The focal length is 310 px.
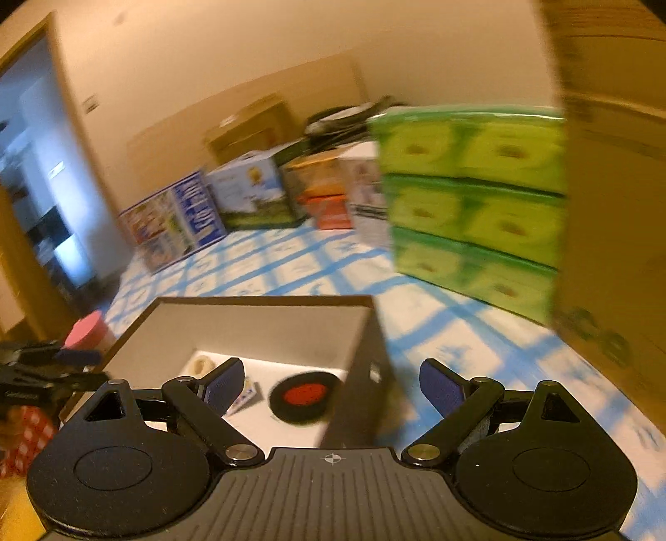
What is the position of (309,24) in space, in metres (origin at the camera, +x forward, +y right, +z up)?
(1.253, -0.128, 1.439)

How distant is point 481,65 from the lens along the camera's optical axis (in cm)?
72.9

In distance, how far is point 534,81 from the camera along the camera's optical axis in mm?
589

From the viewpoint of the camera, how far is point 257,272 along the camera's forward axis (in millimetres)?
652

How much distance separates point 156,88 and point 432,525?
185.9 centimetres

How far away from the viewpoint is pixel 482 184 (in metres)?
0.312

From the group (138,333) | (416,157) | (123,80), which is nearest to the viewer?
(416,157)

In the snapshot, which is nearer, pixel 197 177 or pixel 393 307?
pixel 393 307

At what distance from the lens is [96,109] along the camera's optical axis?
1125 millimetres

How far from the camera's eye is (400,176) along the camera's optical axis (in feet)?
1.321

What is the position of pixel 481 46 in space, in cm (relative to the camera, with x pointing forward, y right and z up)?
(67.4, 46.6, 75.4)

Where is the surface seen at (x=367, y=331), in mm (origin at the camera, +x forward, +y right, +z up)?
(260, 29, -37)

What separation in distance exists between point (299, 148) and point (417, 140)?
492 millimetres

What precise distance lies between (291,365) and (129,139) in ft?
5.382

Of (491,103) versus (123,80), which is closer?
(491,103)

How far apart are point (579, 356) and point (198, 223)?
0.939 m

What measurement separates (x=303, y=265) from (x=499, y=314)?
15.06 inches

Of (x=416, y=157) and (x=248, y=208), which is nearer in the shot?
(x=416, y=157)

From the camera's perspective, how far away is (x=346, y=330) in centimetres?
31.7

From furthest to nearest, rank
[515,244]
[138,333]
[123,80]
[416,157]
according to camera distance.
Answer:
[123,80]
[138,333]
[416,157]
[515,244]

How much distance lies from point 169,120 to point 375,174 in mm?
1395

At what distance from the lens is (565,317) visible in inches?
11.09

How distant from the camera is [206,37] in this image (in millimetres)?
1148
